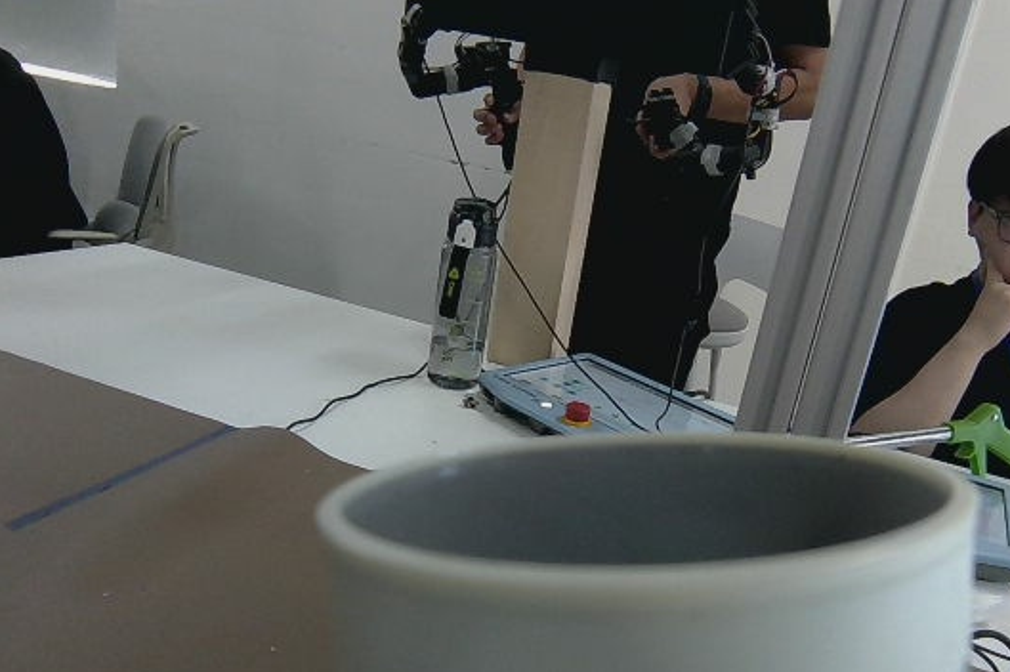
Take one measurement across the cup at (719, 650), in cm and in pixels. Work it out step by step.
Physical size ~ 7.9 cm
Edges: (338, 650), (968, 650)
Size in pixels = 968 - 338 = 630 px
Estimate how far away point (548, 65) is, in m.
1.127
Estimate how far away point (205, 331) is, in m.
1.180
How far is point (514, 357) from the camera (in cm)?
124.5
